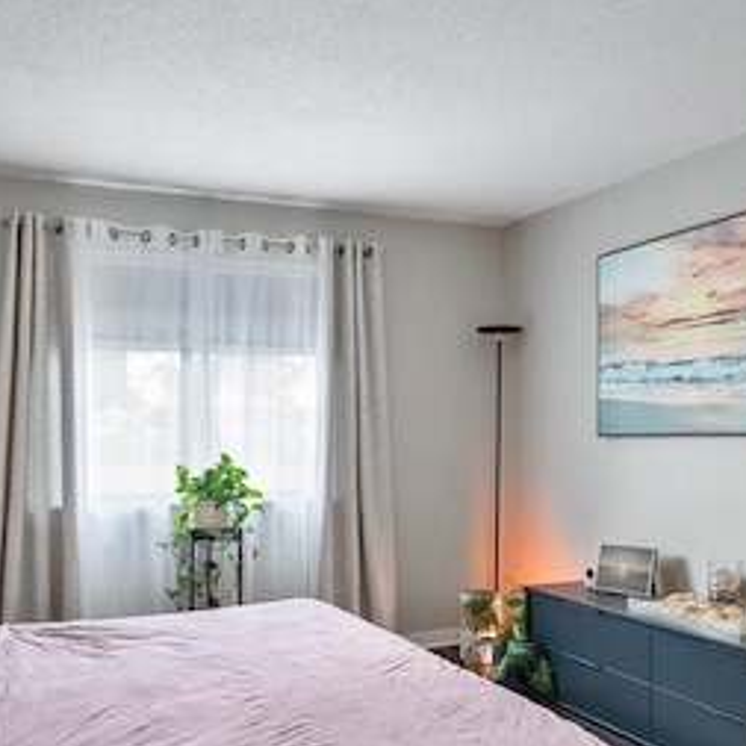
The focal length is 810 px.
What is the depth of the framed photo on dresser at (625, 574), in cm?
397.4
